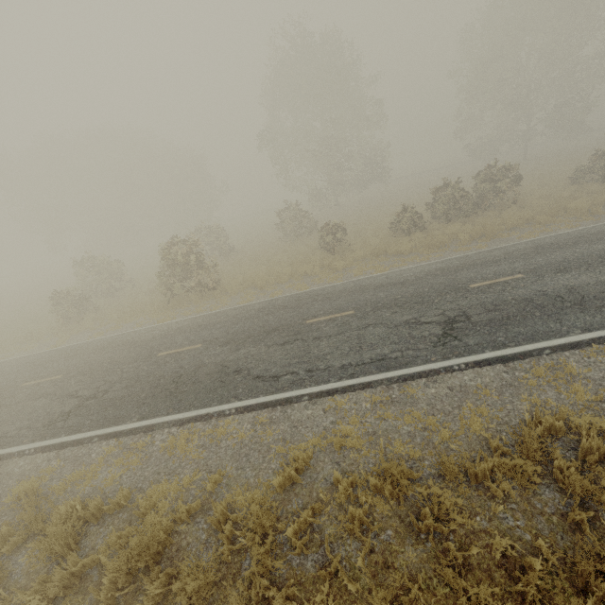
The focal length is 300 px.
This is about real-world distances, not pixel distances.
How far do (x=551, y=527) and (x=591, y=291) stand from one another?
726 cm

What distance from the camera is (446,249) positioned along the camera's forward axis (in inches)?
601

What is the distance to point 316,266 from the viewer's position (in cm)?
1802

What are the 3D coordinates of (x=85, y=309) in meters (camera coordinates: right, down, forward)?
(-14.95, 0.49, 20.84)

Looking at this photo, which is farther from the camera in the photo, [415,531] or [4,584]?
[4,584]

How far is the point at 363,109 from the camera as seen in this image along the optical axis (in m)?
32.1

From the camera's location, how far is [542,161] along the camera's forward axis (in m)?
33.1

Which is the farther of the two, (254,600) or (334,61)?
(334,61)

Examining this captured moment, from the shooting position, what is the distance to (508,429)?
5117 mm

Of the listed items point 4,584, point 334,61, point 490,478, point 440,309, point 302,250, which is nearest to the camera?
point 490,478

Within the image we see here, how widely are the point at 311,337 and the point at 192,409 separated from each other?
411 centimetres

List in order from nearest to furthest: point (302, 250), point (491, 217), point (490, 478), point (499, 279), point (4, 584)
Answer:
point (490, 478) → point (4, 584) → point (499, 279) → point (491, 217) → point (302, 250)

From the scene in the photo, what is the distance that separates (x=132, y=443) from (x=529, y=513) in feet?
27.0

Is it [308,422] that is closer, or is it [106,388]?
[308,422]

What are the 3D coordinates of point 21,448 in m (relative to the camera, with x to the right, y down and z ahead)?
(-7.89, 4.10, 8.48)

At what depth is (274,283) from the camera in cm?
1723

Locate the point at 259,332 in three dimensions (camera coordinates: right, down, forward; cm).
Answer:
(-160, 111, 1124)

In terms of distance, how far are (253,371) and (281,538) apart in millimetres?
4708

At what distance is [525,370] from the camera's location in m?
6.84

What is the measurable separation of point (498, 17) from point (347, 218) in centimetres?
2350
